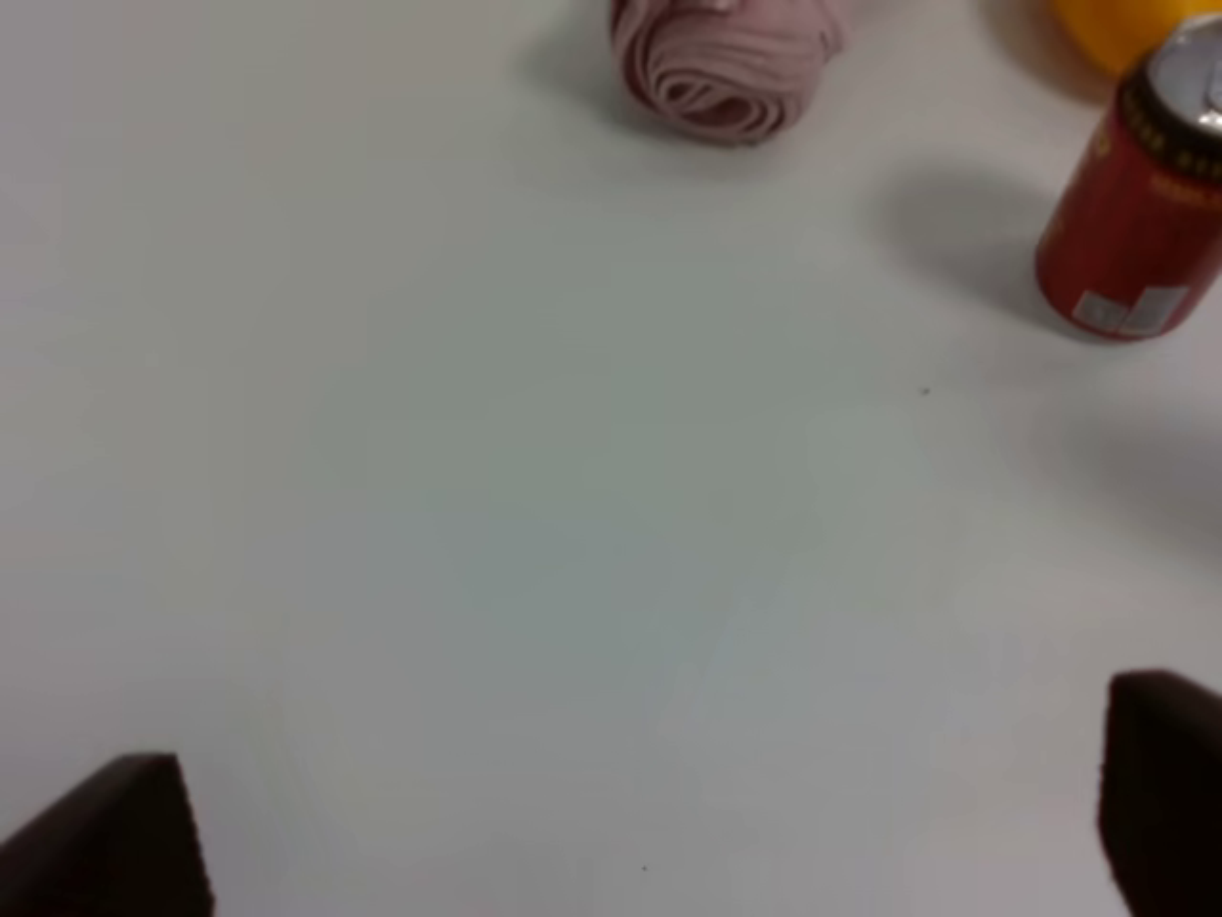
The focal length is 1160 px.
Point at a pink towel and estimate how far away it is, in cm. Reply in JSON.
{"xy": [728, 67], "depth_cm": 47.7}
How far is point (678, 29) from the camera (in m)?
0.48
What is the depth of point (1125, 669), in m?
0.40
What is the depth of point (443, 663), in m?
0.41
